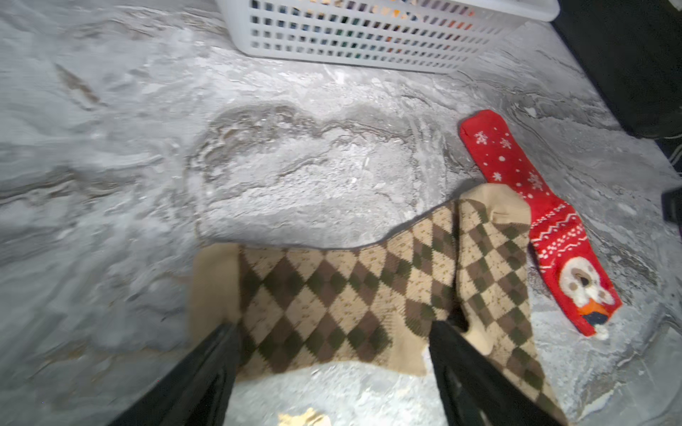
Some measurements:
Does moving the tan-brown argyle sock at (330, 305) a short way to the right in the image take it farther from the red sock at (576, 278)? no
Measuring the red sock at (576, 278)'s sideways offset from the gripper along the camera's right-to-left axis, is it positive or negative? negative
